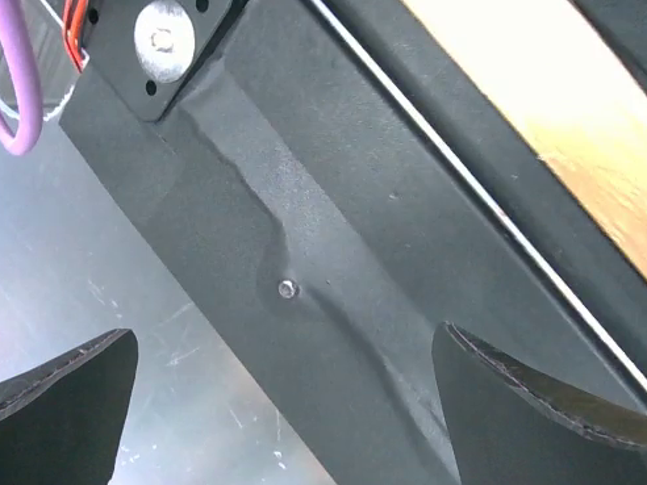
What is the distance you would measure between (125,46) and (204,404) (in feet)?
0.545

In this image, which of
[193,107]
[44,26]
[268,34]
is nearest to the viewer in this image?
[268,34]

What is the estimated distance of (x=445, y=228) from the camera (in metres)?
0.174

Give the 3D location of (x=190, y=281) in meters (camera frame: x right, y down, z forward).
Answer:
(-0.061, 0.018, 0.233)

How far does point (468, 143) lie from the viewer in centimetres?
16.6

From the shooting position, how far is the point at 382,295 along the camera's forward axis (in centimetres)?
19.1

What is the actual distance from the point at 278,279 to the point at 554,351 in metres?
0.104

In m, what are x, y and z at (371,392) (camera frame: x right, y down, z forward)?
(0.019, 0.059, 0.202)

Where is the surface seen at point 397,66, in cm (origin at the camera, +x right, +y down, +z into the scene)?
(2.4, -5.6, 17.1)

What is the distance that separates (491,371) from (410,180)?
84mm

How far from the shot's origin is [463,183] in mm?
169

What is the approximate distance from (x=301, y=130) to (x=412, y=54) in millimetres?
46

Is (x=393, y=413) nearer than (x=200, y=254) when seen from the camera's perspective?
Yes

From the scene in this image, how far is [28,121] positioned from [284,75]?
0.128 metres

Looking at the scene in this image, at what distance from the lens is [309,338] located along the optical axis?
0.210 m

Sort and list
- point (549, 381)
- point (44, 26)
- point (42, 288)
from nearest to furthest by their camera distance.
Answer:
1. point (549, 381)
2. point (44, 26)
3. point (42, 288)

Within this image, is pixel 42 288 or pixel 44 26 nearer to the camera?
pixel 44 26

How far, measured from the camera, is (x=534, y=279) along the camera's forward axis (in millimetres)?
166

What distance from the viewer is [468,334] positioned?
0.437ft

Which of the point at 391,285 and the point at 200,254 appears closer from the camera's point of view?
the point at 391,285

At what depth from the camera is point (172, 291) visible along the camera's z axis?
0.241 metres

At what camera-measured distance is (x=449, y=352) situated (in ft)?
0.451

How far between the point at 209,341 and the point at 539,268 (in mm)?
146
